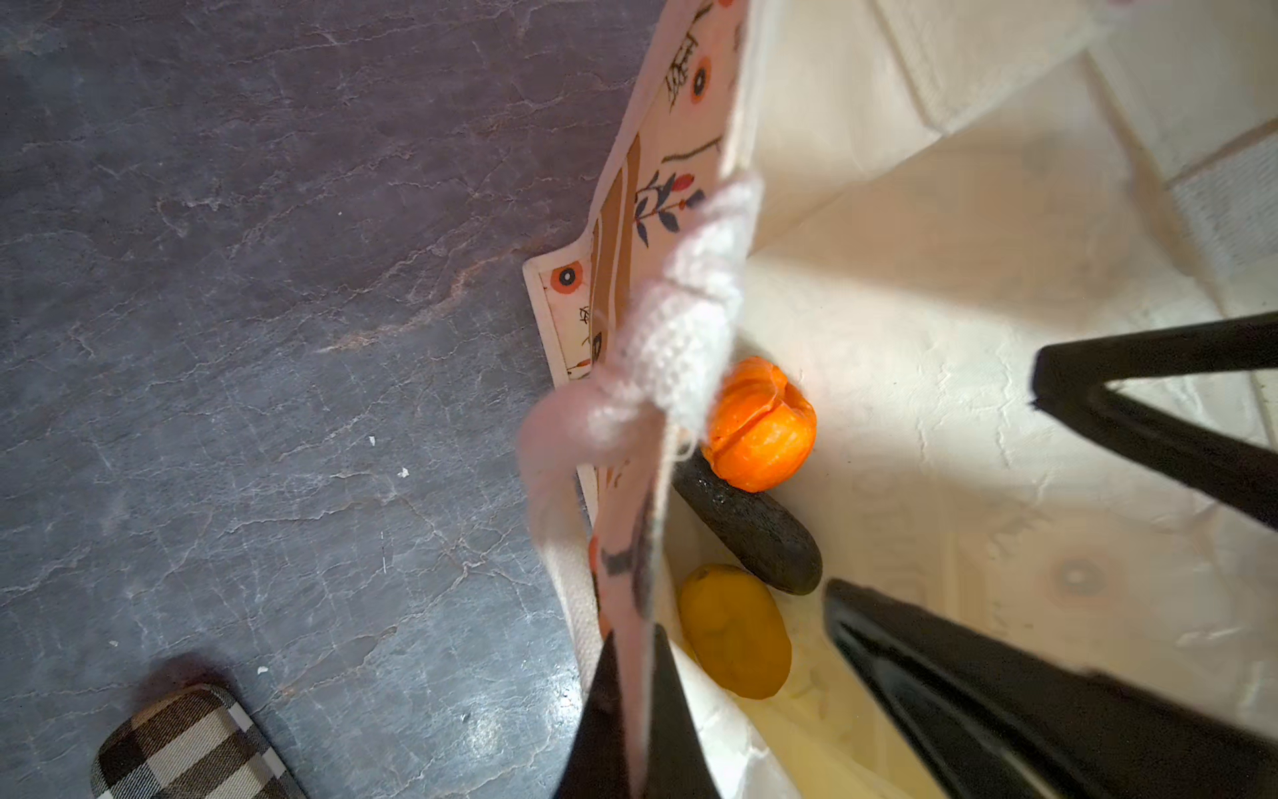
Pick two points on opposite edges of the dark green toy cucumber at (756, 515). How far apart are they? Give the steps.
Actual size: about 4.0 cm
Opposite edges: (727, 547), (772, 498)
Size in pixels = sqrt((772 - 727)^2 + (547 - 498)^2) = 67 px
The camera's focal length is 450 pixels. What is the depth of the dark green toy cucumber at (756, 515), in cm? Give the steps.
Depth = focal length * actual size / size in pixels = 450 * 4.0 / 67 = 26.9 cm
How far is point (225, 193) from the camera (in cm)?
30.4
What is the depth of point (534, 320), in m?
0.330
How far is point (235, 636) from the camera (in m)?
0.278
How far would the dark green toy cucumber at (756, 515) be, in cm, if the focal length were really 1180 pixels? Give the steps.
Depth = focal length * actual size / size in pixels = 1180 * 4.0 / 67 = 70.4 cm
